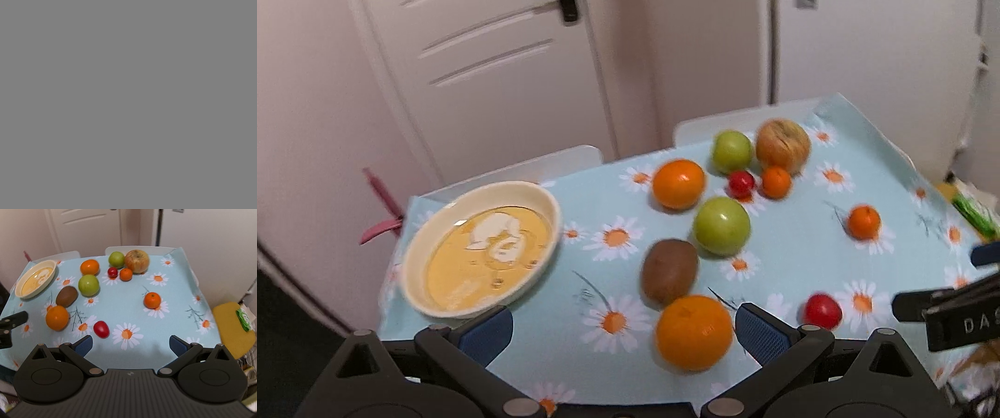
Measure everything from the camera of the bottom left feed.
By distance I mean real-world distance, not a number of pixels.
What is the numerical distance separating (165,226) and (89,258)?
32.4cm

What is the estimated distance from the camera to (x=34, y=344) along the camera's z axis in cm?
21.9

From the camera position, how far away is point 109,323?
25.7 cm

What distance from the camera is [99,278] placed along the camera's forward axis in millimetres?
345

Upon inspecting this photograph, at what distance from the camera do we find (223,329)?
56.1cm

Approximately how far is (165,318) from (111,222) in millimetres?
1175

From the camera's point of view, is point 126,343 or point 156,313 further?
point 156,313

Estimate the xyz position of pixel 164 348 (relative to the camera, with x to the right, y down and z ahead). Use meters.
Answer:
(0.069, 0.082, 0.221)

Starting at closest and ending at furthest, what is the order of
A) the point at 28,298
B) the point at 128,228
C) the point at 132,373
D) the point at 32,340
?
1. the point at 132,373
2. the point at 32,340
3. the point at 28,298
4. the point at 128,228

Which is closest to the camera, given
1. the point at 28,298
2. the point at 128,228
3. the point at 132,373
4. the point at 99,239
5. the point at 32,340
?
the point at 132,373

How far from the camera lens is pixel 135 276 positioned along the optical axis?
0.35m

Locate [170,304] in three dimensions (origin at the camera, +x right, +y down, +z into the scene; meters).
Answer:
(0.099, -0.008, 0.283)

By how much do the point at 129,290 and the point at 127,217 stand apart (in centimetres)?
105.7

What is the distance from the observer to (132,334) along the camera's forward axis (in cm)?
24.0

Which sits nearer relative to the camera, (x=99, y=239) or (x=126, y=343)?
(x=126, y=343)

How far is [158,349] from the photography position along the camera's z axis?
8.69 inches

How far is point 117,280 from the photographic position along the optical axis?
0.34 meters

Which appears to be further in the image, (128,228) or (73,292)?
(128,228)

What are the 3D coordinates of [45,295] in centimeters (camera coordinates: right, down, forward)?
(-26.9, -4.0, 31.3)

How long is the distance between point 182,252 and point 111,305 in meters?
0.29

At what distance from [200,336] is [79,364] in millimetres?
254

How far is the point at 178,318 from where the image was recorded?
10.19 inches

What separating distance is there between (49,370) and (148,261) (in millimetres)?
335
